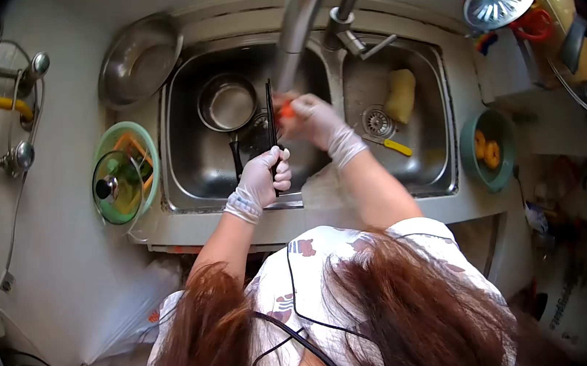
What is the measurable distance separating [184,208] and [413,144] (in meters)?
0.676

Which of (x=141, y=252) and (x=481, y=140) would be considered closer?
(x=481, y=140)

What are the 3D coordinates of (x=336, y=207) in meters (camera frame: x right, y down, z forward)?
(0.095, 0.055, 0.487)

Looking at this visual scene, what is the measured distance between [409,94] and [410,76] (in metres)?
0.060

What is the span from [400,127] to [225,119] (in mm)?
552

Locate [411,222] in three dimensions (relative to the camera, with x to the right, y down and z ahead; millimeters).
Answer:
(182, 60, 307)

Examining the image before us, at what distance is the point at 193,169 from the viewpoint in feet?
1.993

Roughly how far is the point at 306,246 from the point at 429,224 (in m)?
0.196

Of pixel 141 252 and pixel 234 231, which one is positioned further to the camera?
pixel 141 252

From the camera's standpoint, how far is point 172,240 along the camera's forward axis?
484 mm

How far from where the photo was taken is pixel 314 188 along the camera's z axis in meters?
0.491

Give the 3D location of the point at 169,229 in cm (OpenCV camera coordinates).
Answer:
(-30.7, 11.2, 48.6)

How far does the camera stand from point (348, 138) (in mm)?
378

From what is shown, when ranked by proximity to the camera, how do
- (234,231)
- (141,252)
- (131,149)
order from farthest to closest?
(141,252) → (131,149) → (234,231)

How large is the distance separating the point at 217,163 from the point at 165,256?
1.055ft

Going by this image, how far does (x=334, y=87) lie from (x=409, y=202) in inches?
12.40

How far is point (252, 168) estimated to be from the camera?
0.379 m

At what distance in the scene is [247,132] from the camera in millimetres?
646

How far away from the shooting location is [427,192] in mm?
508

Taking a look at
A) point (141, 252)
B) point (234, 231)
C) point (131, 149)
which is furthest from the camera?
point (141, 252)

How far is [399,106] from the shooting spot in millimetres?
599

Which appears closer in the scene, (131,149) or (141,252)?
(131,149)

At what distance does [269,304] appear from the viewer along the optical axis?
0.741ft
